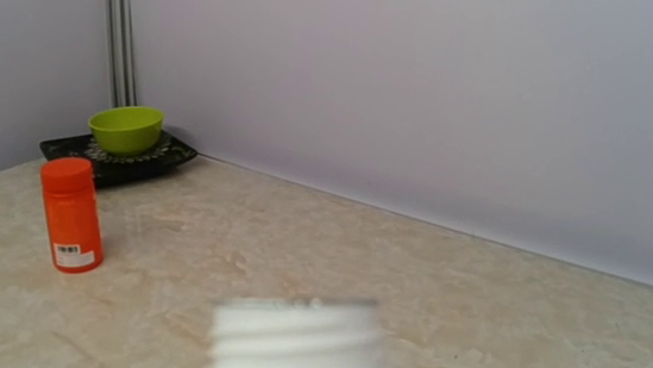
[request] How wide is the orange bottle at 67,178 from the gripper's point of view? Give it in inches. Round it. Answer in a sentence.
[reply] The orange bottle at 67,178 measures 2 inches across.
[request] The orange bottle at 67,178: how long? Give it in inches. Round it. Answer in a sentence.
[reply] At its longest, the orange bottle at 67,178 measures roughly 5 inches.
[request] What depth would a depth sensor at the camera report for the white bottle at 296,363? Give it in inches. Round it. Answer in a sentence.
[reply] From the lens, the white bottle at 296,363 is about 3 inches away.
